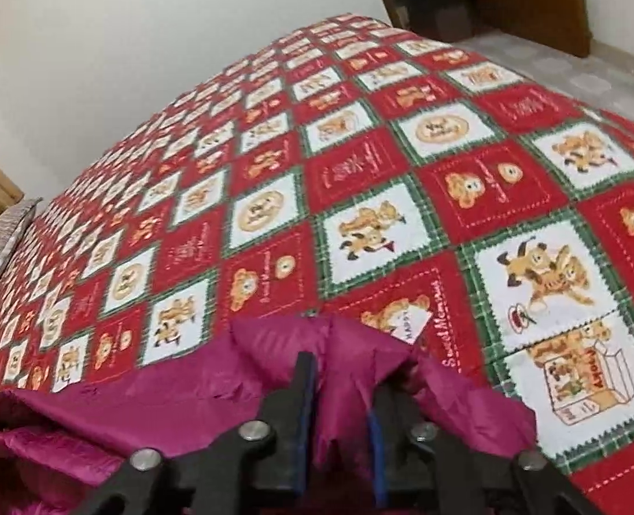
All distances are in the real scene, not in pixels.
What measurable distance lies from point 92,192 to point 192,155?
0.423 meters

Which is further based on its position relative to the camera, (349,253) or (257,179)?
(257,179)

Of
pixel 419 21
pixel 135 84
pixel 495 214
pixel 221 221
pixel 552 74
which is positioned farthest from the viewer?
pixel 419 21

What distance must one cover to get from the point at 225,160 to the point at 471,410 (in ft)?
1.446

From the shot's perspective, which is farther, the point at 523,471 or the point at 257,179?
the point at 257,179

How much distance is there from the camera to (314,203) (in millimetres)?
313

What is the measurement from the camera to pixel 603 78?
1.134 m

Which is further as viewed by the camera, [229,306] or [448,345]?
[229,306]

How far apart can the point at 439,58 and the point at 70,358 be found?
624 mm

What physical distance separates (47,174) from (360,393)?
2.441 metres

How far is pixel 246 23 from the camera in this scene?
5.264 feet

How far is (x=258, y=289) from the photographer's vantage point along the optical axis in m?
0.273

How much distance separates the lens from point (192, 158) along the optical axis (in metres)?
0.542

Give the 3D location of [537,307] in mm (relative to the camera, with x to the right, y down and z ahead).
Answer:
(121, 27, 167)

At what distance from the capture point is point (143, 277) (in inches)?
14.49

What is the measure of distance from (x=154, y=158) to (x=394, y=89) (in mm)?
504

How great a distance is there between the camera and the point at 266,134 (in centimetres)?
46.6

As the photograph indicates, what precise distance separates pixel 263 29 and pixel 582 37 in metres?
1.733

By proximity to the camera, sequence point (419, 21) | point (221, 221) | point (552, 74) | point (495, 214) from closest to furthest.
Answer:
point (495, 214)
point (221, 221)
point (552, 74)
point (419, 21)

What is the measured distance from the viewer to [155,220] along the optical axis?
445mm

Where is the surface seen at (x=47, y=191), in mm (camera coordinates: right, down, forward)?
(-1745, -450, 1788)

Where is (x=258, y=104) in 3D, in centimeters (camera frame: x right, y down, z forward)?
(-10.4, -27.0, 58.1)

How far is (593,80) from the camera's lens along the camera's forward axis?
45.32 inches
